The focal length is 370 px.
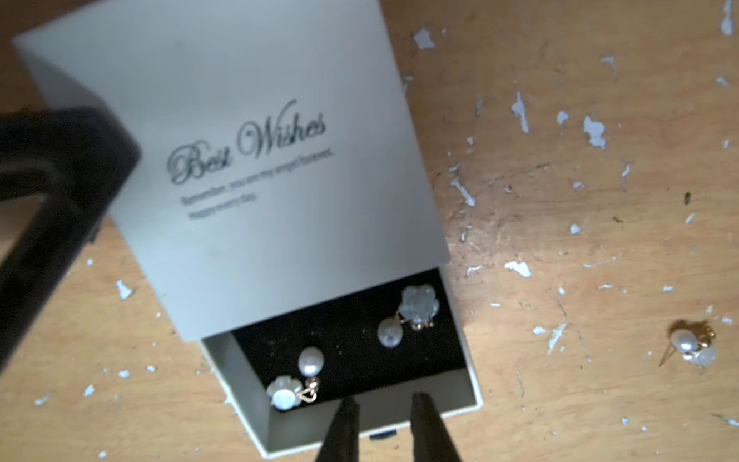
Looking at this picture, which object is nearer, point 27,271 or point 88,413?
point 27,271

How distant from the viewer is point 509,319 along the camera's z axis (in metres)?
0.14

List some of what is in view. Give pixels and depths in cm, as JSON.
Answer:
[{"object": "jewelry box", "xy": [241, 76], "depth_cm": 7.9}]

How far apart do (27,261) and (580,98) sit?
0.466 ft

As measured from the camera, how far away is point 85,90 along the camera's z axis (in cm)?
8.0

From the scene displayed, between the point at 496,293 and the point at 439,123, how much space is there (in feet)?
0.21

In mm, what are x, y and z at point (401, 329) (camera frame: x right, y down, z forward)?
(10, 29, 120)

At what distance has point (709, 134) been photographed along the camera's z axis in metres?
0.12

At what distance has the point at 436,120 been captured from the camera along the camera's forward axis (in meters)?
0.12

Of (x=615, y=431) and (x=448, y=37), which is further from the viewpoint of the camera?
(x=615, y=431)

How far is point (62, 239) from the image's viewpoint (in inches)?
2.85

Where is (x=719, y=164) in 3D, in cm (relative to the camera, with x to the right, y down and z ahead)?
(11.4, -2.1, 12.0)

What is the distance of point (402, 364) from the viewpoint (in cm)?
12.7

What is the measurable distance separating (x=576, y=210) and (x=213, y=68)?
0.12m

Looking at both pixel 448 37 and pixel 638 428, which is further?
pixel 638 428

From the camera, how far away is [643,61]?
0.357 ft

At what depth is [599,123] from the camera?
0.12m
